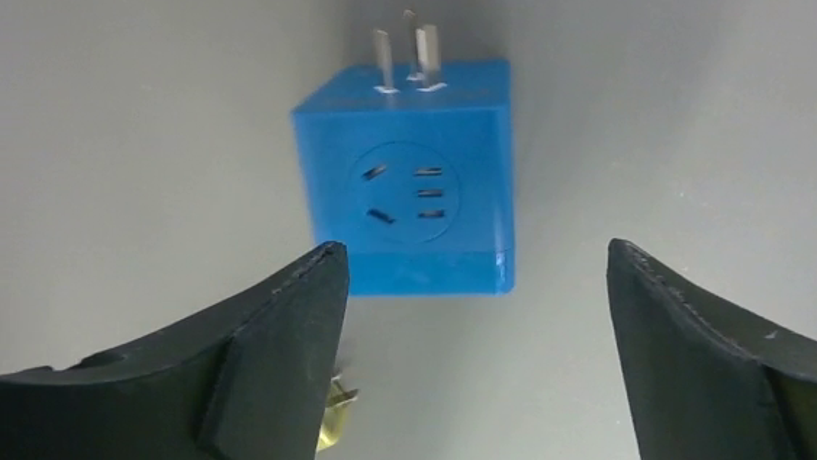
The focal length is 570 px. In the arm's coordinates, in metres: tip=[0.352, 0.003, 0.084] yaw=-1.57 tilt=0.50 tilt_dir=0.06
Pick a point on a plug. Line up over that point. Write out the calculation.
Plug: pixel (404, 145)
Where the gripper would land: (477, 237)
Gap right in the picture ≈ -0.019 m
Gap up in the picture ≈ 0.027 m
Picture right, in the arm's axes = (cos(yaw), sin(yaw)) = (cos(-1.57), sin(-1.57)) = (0.001, -1.000)
Picture up, in the arm's axes = (-sin(yaw), cos(yaw)) = (1.000, 0.001)
Move = gap right × picture right + gap up × picture up = -0.019 × (0.001, -1.000) + 0.027 × (1.000, 0.001) = (0.027, 0.019) m
Target = tip + move = (0.352, 0.003) + (0.027, 0.019) = (0.379, 0.022) m
Length of the move = √(0.027² + 0.019²) = 0.033 m
Lined up to begin with (within 0.02 m)? 0.033 ≥ 0.02, so no
